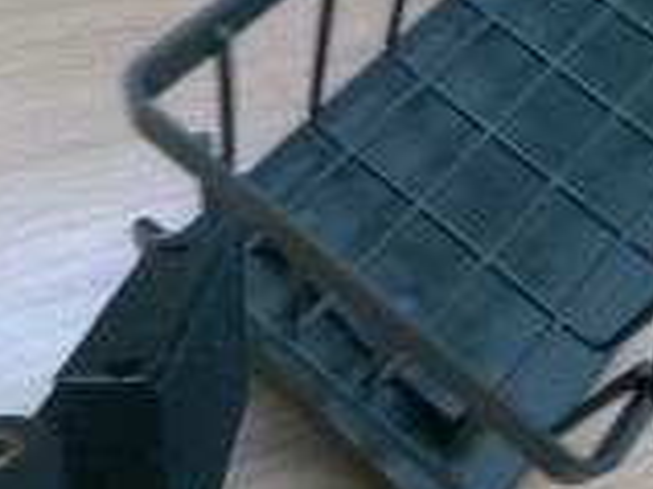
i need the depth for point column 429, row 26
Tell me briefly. Roughly 26.8 cm from the viewpoint.
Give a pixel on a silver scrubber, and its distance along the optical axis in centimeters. There isn't a silver scrubber in this view.
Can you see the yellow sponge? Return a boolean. false
